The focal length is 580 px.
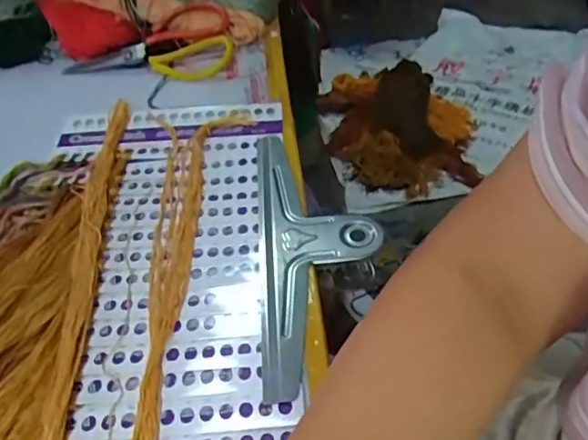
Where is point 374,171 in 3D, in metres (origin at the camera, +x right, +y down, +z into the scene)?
(0.197, -0.119, 1.411)

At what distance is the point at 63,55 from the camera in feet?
2.465

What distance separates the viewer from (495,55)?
175.3cm

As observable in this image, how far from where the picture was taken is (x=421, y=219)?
129.8cm

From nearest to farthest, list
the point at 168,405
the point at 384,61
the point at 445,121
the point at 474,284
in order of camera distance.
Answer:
the point at 474,284 < the point at 168,405 < the point at 445,121 < the point at 384,61

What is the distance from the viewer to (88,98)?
0.785 metres

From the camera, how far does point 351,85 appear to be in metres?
1.677

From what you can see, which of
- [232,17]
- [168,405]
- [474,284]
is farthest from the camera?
[232,17]

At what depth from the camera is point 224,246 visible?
19.84 inches

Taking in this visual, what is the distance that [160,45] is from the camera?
2.300ft

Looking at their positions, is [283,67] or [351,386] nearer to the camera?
[351,386]

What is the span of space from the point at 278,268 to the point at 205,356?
3.89 inches

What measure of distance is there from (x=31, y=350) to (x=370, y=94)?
126.8 centimetres

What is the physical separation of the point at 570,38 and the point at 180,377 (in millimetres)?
1681

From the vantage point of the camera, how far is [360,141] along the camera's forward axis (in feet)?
4.833

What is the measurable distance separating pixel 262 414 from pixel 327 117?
1.221 meters

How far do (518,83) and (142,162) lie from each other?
4.686 feet

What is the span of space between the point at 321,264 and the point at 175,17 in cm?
42.7

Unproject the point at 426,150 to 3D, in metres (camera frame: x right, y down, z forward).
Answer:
(0.327, -0.172, 1.423)

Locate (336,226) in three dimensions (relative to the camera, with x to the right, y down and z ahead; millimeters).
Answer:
(37, 6, 504)

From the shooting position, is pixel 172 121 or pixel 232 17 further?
pixel 232 17

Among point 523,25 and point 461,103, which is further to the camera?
point 523,25

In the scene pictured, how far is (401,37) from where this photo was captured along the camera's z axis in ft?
6.102
